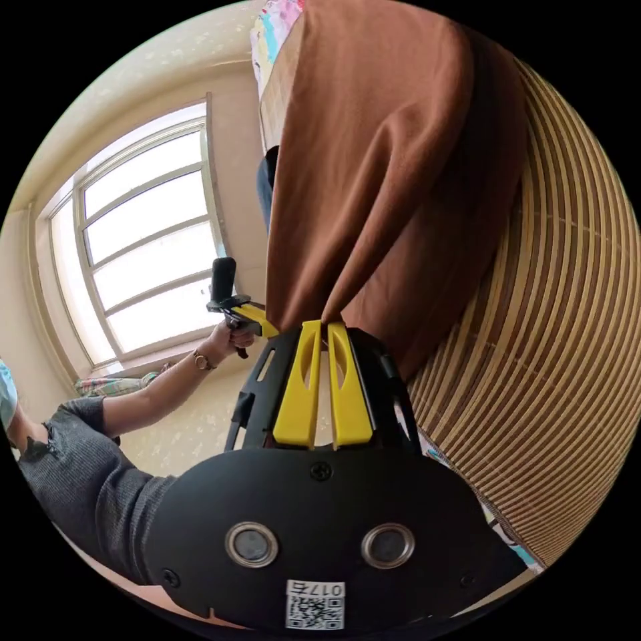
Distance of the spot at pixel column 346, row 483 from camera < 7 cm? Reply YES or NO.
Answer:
YES
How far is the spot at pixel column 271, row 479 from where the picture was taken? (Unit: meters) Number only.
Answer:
0.041
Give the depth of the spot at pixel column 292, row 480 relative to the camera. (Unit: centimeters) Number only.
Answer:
4.1
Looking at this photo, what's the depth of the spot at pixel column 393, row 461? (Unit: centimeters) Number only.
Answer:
4.5
